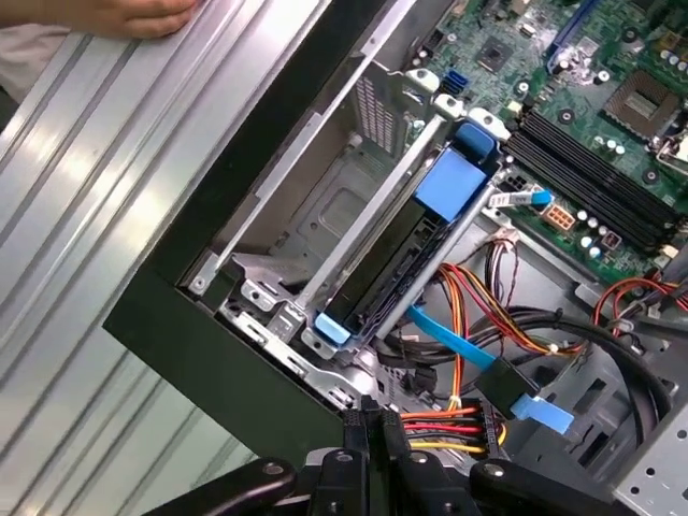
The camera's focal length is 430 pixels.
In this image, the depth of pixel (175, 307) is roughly 18.2 cm.
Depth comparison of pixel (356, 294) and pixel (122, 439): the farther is pixel (122, 439).
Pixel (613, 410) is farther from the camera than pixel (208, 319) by 13.6 cm.
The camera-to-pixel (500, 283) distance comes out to 30.1 cm.
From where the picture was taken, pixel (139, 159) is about 36.7 cm away.
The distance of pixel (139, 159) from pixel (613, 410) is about 43.3 cm.
